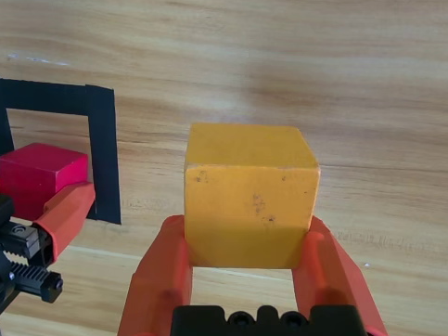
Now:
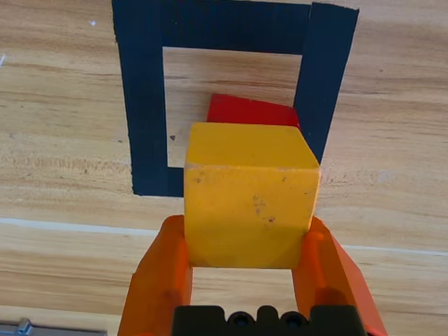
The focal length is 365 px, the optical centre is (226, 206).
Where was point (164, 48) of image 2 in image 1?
[7, 109]
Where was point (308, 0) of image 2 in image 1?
[82, 83]
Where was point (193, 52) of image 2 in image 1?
[24, 112]
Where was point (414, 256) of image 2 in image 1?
[211, 274]
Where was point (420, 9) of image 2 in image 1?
[149, 90]
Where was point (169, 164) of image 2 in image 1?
hidden
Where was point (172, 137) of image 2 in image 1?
hidden
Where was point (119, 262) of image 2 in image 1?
hidden
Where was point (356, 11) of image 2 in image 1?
[112, 90]
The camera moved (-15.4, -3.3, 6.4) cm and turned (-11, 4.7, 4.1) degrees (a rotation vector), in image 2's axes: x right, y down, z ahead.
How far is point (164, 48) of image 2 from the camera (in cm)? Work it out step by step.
Same point in image 1: (7, 109)
Lens distortion: small
With the camera's turn undone = (7, 109) rotated by (11, -4.7, -4.1) degrees = (-64, 40)
Parallax in x = -64 - 164 = -228 px
Pixels from centre = -64 - 226 = -290 px
Depth = (focal length * move right - pixels from centre * move ahead) / parallax = (365 * (-15.4) - (-290) * 6.4) / (-228) = (-5621 - (-1856)) / (-228) = -3765 / (-228) = 16.5 cm
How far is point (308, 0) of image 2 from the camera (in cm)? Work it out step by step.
Same point in image 1: (82, 83)
Lens distortion: small
With the camera's turn undone = (82, 83) rotated by (11, -4.7, -4.1) degrees = (19, 5)
Parallax in x = 19 - 308 = -289 px
Pixels from centre = 19 - 226 = -207 px
Depth = (focal length * move right - pixels from centre * move ahead) / parallax = (365 * (-15.4) - (-207) * 6.4) / (-289) = (-5621 - (-1324.8)) / (-289) = -4296.2 / (-289) = 14.9 cm
